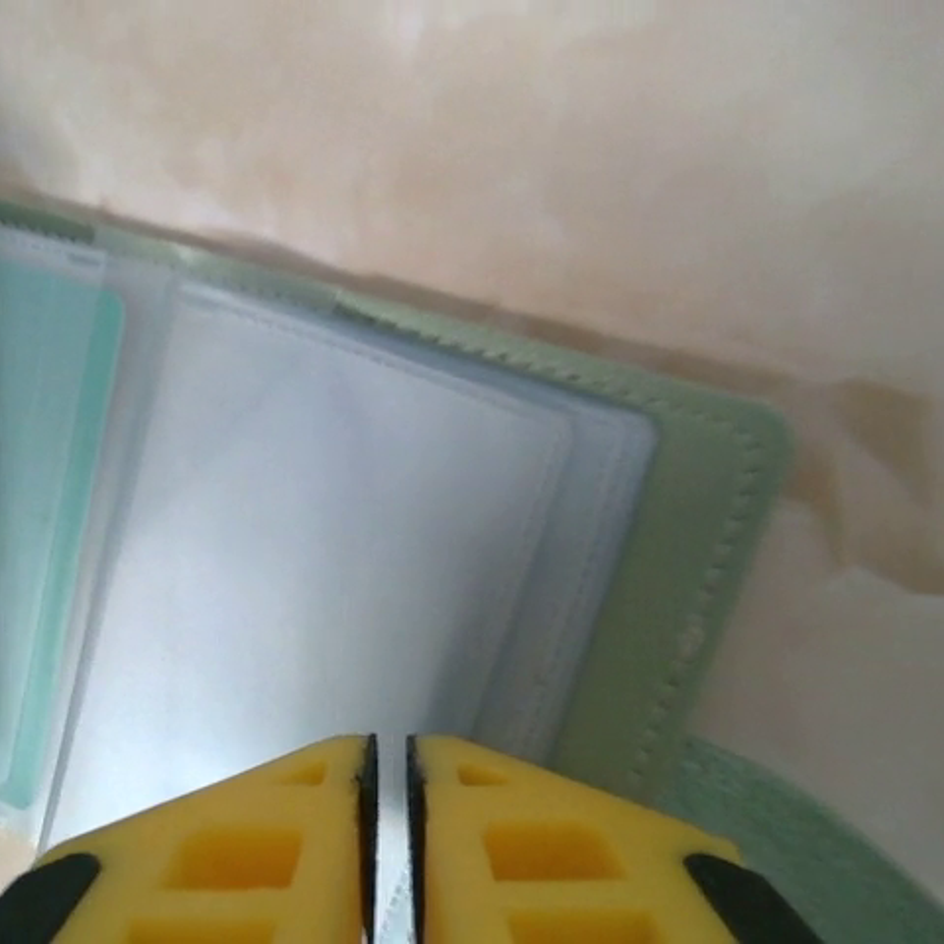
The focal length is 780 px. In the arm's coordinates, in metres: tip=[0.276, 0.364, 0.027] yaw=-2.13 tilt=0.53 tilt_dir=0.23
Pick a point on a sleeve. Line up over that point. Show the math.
Sleeve: pixel (353, 533)
Spot straight below the gripper: (412, 752)
Gap right in the image ~ -0.007 m
Gap up in the image ~ 0.028 m
Image right, in the arm's axes = (cos(yaw), sin(yaw)) = (cos(-2.13), sin(-2.13)) = (-0.531, -0.848)
Image up, in the arm's axes = (-sin(yaw), cos(yaw)) = (0.848, -0.531)
Move = gap right * image right + gap up * image up = -0.007 * (-0.531, -0.848) + 0.028 * (0.848, -0.531) = (0.027, -0.009) m
Goal = tip + move = (0.276, 0.364) + (0.027, -0.009) = (0.303, 0.355) m
Distance to move = sqrt(0.027**2 + (-0.009)**2) = 0.028 m
Lined up already (within 0.02 m)? 0.028 >= 0.02, so no
